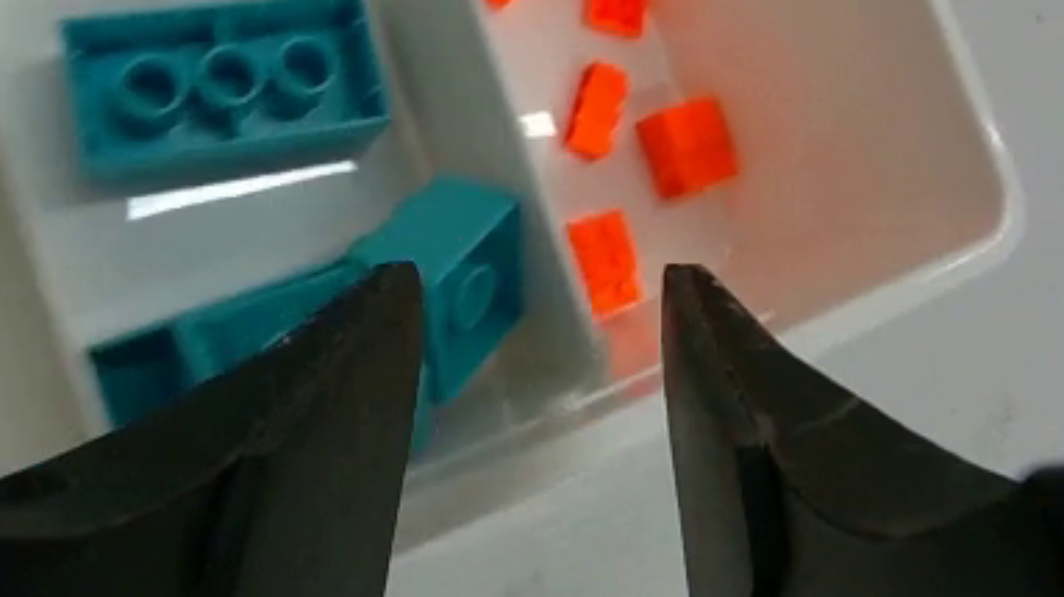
How far into the scene is the orange brick at (601, 237), counting from the camera? Answer in a sentence.

The camera's distance to the orange brick at (601, 237) comes out to 10.7 inches.

Determine whether the orange-red lego at (687, 140) is wider than 0.4 inches. True or false?

true

Next, the distance between the orange brick at (601, 237) and the orange-red lego at (687, 140). Use a full sentence.

Measured point to point, the orange brick at (601, 237) and the orange-red lego at (687, 140) are 1.4 inches apart.

